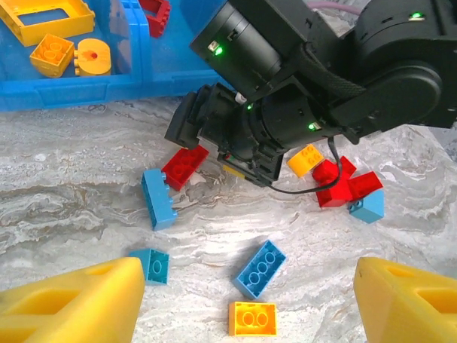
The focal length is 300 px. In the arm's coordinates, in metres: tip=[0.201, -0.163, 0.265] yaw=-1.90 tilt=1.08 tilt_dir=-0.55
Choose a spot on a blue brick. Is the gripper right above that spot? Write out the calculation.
Blue brick: at (260, 267)
Spot straight below the gripper: (152, 331)
Gap right in the picture: about 0.112 m
Gap up in the picture: about 0.069 m
Picture right, in the arm's axes = (cos(yaw), sin(yaw)) = (cos(-1.90), sin(-1.90)) = (-0.323, -0.946)
Picture up, in the arm's axes = (-sin(yaw), cos(yaw)) = (0.946, -0.323)
Move = gap right * picture right + gap up * picture up = 0.112 * (-0.323, -0.946) + 0.069 * (0.946, -0.323) = (0.029, -0.128) m
Target = tip + move = (0.201, -0.163) + (0.029, -0.128) = (0.230, -0.291) m
Length of the move = sqrt(0.029^2 + (-0.128)^2) = 0.131 m
Lined up (within 0.02 m)? 0.131 >= 0.02, so no
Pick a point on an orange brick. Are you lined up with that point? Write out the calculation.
Orange brick: at (251, 319)
Spot straight below the gripper: (152, 331)
Gap right in the picture: about 0.099 m
Gap up in the picture: about 0.014 m
Picture right, in the arm's axes = (cos(yaw), sin(yaw)) = (cos(-1.90), sin(-1.90)) = (-0.323, -0.946)
Picture up, in the arm's axes = (-sin(yaw), cos(yaw)) = (0.946, -0.323)
Move = gap right * picture right + gap up * picture up = 0.099 * (-0.323, -0.946) + 0.014 * (0.946, -0.323) = (-0.019, -0.098) m
Target = tip + move = (0.201, -0.163) + (-0.019, -0.098) = (0.182, -0.261) m
Length of the move = sqrt((-0.019)^2 + (-0.098)^2) = 0.100 m
Lined up (within 0.02 m)? 0.100 >= 0.02, so no
